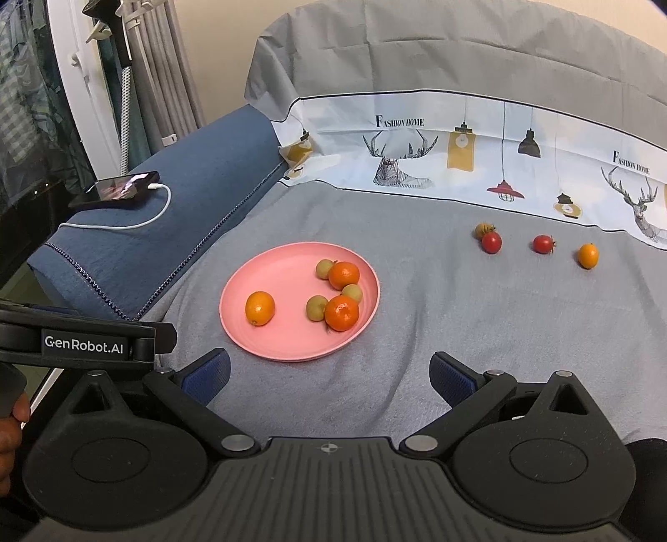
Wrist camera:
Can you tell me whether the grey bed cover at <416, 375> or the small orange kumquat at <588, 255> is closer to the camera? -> the grey bed cover
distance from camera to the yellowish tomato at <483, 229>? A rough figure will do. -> 43 cm
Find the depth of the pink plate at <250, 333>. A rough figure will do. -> 36 cm
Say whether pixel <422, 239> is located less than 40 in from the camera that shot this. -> yes
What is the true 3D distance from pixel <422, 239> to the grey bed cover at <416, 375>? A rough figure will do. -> 23 cm
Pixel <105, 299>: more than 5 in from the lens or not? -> yes
